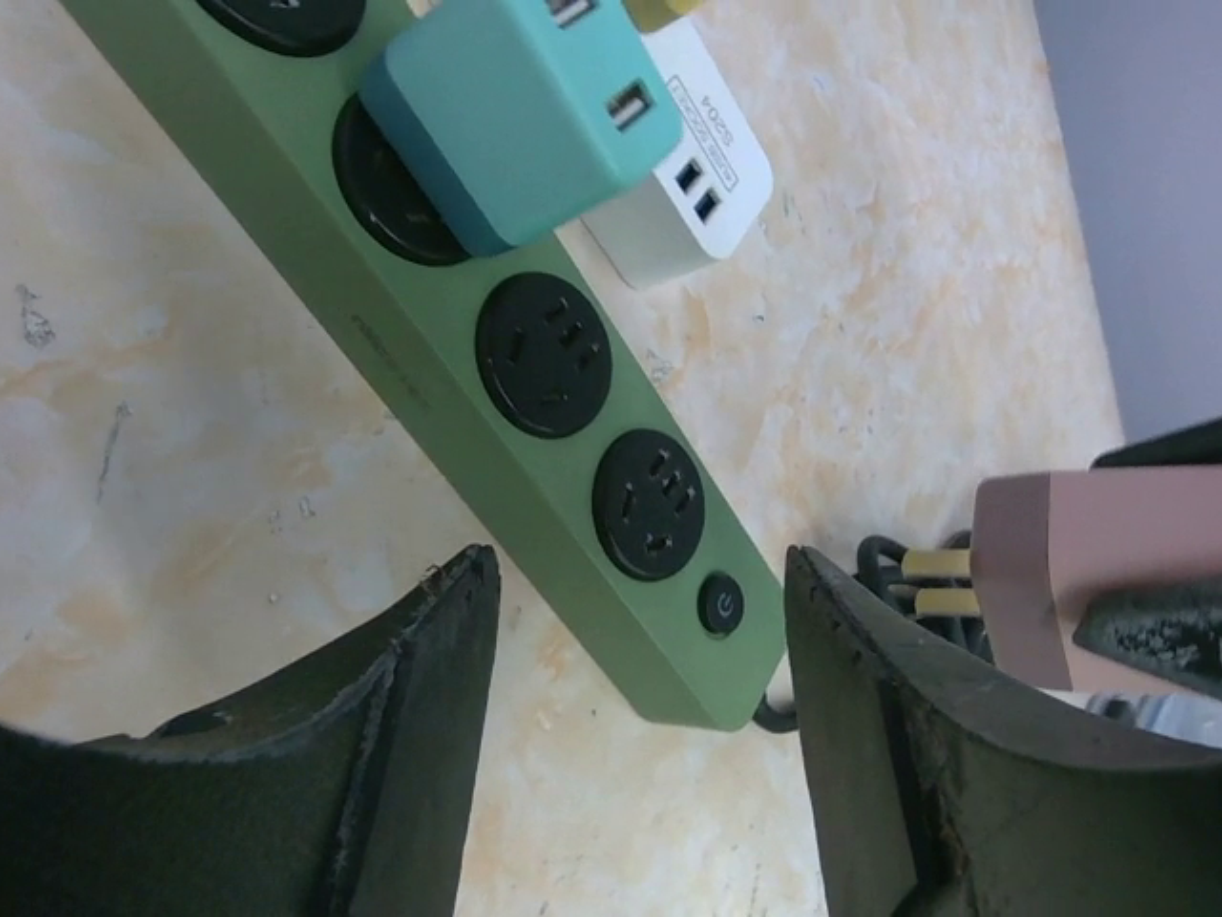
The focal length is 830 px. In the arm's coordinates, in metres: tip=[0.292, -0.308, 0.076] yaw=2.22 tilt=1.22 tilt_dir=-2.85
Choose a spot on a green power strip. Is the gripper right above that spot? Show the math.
Green power strip: at (573, 472)
Spot straight below the gripper: (456, 581)
Offset right in the picture ~ 0.011 m
Offset up in the picture ~ 0.023 m
Picture right, in the arm's axes = (cos(yaw), sin(yaw)) = (cos(2.22), sin(2.22)) = (-0.605, 0.797)
Picture up, in the arm's axes = (-sin(yaw), cos(yaw)) = (-0.797, -0.605)
Move = offset right * picture right + offset up * picture up = 0.011 * (-0.605, 0.797) + 0.023 * (-0.797, -0.605) = (-0.025, -0.005) m
New position = tip + move = (0.292, -0.308) + (-0.025, -0.005) = (0.267, -0.313) m
Length of the move = sqrt((-0.025)**2 + (-0.005)**2) = 0.025 m
Lined up (within 0.02 m)? 0.025 >= 0.02, so no
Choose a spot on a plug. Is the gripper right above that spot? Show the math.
Plug: at (516, 100)
Spot straight below the gripper: (456, 581)
Offset right in the picture ~ -0.037 m, after correcting for the viewing angle (in raw pixels, the point is right of the landing spot)
Offset up in the picture ~ 0.072 m
Picture right, in the arm's axes = (cos(yaw), sin(yaw)) = (cos(2.22), sin(2.22)) = (-0.605, 0.797)
Picture up, in the arm's axes = (-sin(yaw), cos(yaw)) = (-0.797, -0.605)
Move = offset right * picture right + offset up * picture up = -0.037 * (-0.605, 0.797) + 0.072 * (-0.797, -0.605) = (-0.035, -0.073) m
New position = tip + move = (0.292, -0.308) + (-0.035, -0.073) = (0.257, -0.381) m
Length of the move = sqrt((-0.035)**2 + (-0.073)**2) = 0.081 m
Lined up (within 0.02 m)? 0.081 >= 0.02, so no
